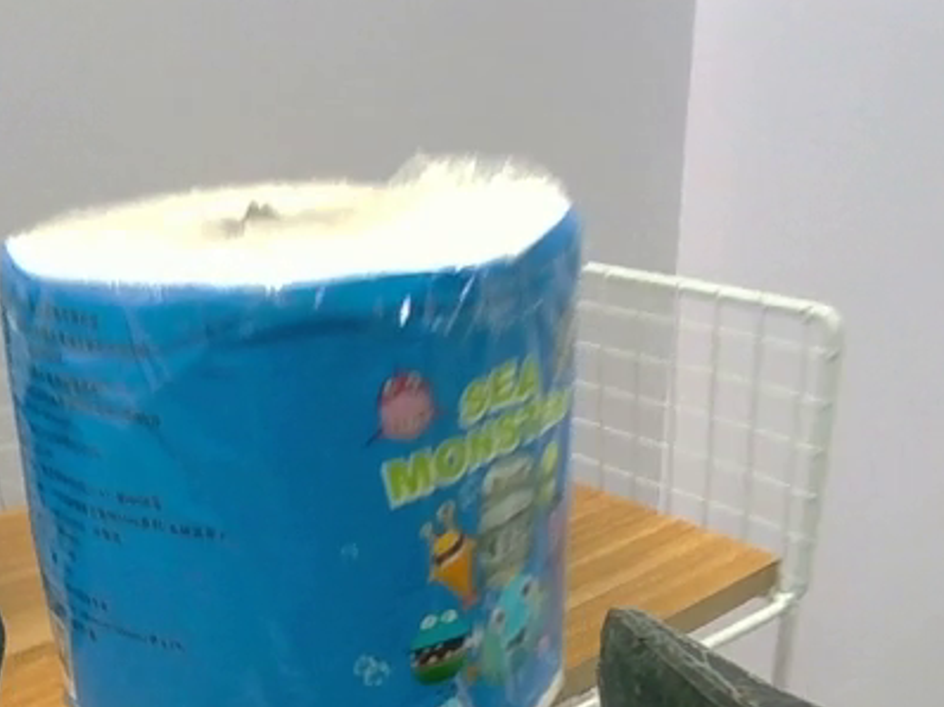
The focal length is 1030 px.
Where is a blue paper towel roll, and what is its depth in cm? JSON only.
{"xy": [288, 342], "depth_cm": 15.7}
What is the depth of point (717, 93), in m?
0.603
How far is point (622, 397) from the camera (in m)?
0.636
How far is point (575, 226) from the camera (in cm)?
19.2
